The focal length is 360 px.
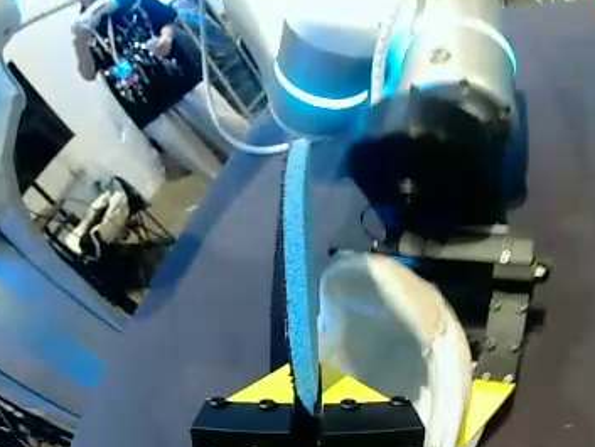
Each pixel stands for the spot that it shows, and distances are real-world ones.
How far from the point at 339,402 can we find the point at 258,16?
39.3 centimetres

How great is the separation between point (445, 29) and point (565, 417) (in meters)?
0.27

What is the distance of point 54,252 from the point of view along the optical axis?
2.178 ft

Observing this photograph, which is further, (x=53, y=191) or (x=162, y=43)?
(x=53, y=191)

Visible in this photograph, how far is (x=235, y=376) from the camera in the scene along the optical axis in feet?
0.90

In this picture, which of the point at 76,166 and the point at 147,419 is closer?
the point at 147,419

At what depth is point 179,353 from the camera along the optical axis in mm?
327

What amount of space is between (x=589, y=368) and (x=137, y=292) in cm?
227.9

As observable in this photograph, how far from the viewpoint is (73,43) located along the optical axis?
125.5 centimetres

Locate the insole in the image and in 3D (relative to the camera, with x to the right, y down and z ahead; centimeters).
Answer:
[295, 243], at (0.0, 0.5, 9.3)

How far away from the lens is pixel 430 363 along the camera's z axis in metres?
0.12

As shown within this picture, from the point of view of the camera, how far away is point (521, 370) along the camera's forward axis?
166mm

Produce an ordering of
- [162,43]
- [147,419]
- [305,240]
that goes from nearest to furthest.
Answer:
[305,240] < [147,419] < [162,43]

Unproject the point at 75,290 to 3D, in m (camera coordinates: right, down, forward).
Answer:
(-0.491, 0.144, 0.661)

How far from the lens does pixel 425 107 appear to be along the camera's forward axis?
5.71 inches

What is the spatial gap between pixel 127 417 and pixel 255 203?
0.976ft

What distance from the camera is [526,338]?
177 millimetres

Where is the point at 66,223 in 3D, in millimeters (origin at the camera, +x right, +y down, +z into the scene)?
(-1617, -12, 2107)
